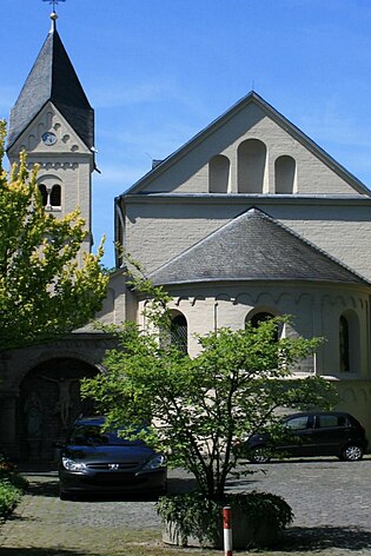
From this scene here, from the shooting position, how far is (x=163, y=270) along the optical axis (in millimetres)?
33678

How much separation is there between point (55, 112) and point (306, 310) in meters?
13.3

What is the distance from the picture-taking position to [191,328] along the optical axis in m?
32.1

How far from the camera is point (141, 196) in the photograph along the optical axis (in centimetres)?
3528

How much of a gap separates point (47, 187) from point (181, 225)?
6.23 meters

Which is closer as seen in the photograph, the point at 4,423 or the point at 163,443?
the point at 163,443

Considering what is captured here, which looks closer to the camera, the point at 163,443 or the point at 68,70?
the point at 163,443

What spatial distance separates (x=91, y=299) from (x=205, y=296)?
8.05 m

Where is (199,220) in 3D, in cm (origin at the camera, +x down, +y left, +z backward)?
(-199, -49, -3547)

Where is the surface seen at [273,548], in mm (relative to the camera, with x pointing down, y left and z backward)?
(3283, -1073, -12282)

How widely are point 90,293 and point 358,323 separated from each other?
12256 mm

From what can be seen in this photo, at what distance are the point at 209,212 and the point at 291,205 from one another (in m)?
2.90

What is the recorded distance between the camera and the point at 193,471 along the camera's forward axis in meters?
13.0

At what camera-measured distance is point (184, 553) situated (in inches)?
469

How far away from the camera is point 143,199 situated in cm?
3534

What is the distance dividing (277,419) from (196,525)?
1.73 meters

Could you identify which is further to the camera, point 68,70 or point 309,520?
point 68,70

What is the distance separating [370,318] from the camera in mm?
35480

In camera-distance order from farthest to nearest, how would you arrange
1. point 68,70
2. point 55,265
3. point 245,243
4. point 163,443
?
point 68,70, point 245,243, point 55,265, point 163,443

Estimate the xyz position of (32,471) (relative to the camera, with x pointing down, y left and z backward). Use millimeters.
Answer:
(5346, 4226, -27981)

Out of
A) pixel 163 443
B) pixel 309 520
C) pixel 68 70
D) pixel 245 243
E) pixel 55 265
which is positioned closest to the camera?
pixel 163 443

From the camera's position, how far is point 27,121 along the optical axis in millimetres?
38754

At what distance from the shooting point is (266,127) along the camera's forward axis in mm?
36045
